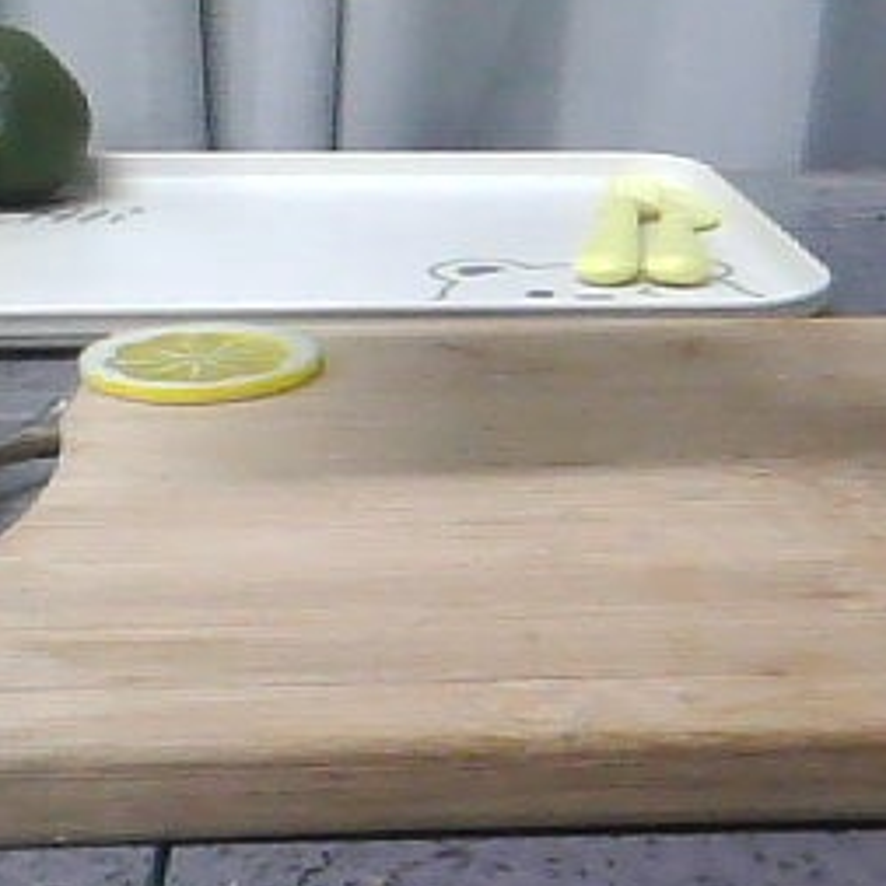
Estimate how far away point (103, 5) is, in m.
0.753
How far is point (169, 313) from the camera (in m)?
0.489
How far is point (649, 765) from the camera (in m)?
0.255
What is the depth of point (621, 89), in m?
0.835
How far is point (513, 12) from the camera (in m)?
0.824
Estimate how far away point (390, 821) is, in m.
0.258
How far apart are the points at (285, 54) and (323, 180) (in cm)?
7.9
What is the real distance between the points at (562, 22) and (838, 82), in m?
0.137
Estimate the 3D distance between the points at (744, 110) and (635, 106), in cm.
5.6
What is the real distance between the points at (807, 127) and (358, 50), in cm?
21.2
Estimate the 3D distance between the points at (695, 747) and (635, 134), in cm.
63.7
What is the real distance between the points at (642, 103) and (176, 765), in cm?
65.1
